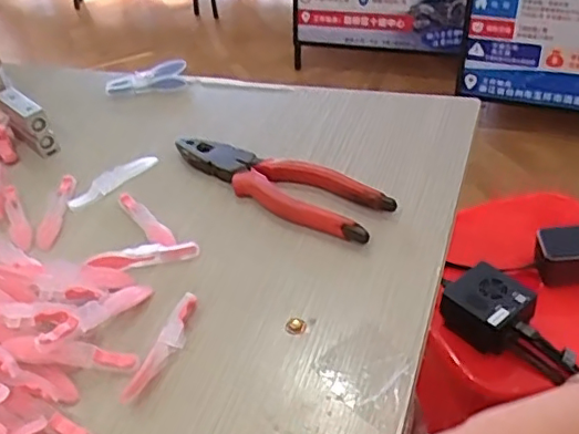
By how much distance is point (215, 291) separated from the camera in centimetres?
40.9

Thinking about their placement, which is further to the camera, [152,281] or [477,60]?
[477,60]

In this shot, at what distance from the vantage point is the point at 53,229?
0.466 meters

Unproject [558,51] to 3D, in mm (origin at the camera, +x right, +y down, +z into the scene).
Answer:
(689, -424, 1587)

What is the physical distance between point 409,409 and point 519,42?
1505 millimetres

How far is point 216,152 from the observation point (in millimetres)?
493

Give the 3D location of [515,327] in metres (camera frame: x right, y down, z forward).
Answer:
(0.233, 0.114, 0.642)

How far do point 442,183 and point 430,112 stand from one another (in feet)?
0.346

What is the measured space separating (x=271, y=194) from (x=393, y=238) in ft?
0.298

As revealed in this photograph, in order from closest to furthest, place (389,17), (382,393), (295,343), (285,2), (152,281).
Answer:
(382,393) → (295,343) → (152,281) → (389,17) → (285,2)

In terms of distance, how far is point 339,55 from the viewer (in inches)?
82.76

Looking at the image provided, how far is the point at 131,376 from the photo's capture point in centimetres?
36.1

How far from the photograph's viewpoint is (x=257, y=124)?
555mm

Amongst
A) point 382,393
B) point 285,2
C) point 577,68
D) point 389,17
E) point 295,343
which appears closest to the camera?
point 382,393

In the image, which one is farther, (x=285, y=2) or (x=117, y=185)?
(x=285, y=2)

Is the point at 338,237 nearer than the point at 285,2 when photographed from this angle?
Yes

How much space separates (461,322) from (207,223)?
0.335m

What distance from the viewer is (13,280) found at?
406 mm

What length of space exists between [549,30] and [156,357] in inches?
60.25

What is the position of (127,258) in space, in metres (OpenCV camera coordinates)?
(-0.107, 0.028, 0.424)

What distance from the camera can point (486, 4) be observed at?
160.1cm

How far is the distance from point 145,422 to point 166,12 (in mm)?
2576

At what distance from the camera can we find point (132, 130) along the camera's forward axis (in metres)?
0.576
